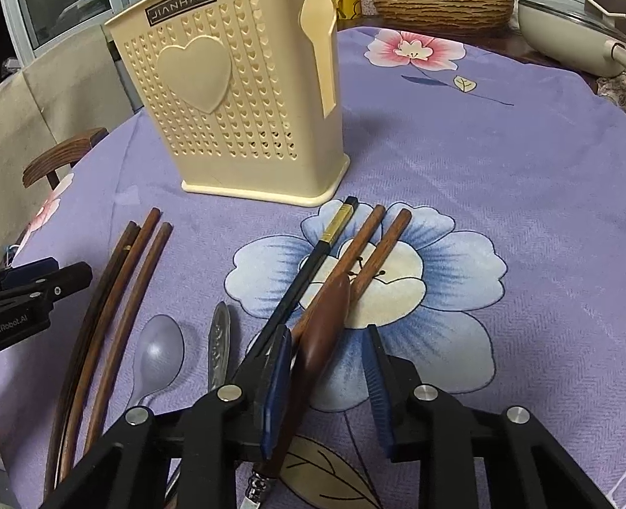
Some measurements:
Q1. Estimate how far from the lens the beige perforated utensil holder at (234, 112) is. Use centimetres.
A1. About 16.6 cm.

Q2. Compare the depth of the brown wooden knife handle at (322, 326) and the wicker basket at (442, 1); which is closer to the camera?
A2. The brown wooden knife handle.

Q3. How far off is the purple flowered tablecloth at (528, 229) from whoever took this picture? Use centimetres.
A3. About 15.4 cm.

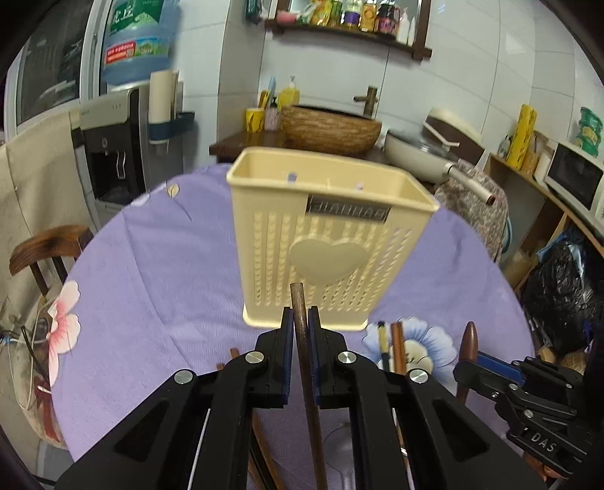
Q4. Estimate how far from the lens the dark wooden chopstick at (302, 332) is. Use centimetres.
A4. About 11.3 cm.

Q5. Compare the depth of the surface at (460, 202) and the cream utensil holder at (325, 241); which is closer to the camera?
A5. The cream utensil holder at (325, 241).

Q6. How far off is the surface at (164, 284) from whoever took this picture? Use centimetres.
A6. About 24.3 cm.

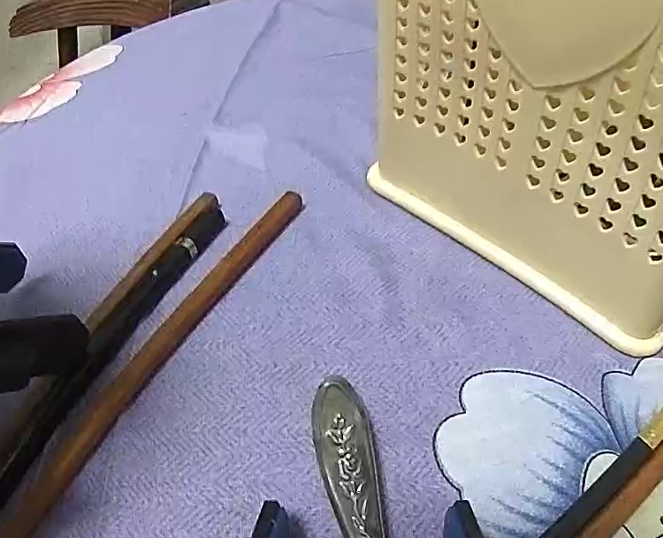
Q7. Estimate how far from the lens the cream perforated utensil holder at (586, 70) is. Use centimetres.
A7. About 12.8 cm.

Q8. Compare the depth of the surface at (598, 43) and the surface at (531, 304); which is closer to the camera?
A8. The surface at (598, 43).

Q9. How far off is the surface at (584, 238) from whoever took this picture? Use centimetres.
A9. About 15.8 cm.

